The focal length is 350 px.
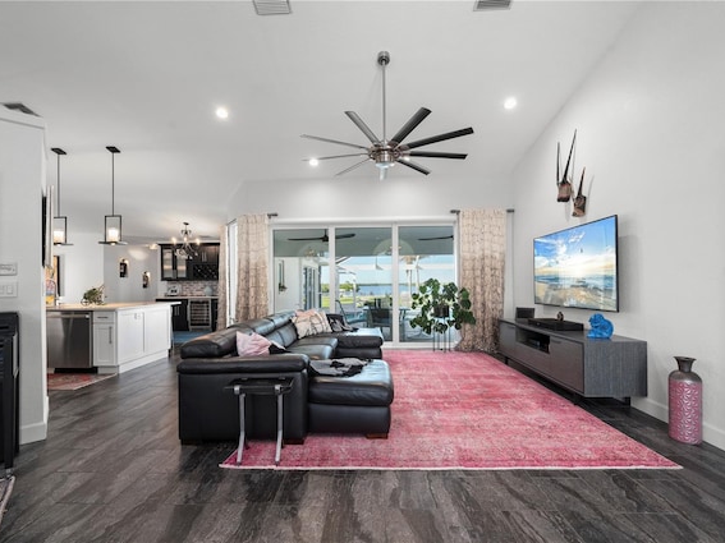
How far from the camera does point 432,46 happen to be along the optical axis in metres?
3.65

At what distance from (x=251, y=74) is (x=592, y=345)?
4488mm

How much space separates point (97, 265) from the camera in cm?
944

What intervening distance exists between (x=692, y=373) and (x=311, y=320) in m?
4.17

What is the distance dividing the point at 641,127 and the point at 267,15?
3647 millimetres

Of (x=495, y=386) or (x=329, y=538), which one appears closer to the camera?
(x=329, y=538)

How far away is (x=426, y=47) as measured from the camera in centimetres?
365

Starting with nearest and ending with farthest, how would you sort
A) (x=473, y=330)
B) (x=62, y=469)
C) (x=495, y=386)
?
(x=62, y=469) → (x=495, y=386) → (x=473, y=330)

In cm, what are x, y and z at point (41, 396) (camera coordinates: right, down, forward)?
(-245, 96, 269)

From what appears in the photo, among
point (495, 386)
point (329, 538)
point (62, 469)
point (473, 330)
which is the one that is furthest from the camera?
point (473, 330)

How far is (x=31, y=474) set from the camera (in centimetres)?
222

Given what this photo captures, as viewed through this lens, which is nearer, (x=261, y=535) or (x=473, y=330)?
(x=261, y=535)

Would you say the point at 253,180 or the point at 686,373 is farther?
the point at 253,180

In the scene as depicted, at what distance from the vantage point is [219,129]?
16.0 ft

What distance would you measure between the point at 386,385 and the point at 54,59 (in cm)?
454

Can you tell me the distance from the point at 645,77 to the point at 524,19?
123 centimetres

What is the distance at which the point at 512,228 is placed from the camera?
6.25m

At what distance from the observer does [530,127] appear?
508 cm

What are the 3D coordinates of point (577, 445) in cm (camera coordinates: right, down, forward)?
(156, 127, 258)

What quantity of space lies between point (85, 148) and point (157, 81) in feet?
7.66

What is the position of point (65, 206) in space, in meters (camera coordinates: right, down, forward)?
(-6.27, -1.38, 7.43)

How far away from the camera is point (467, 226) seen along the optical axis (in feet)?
20.3

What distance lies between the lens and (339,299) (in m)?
6.55
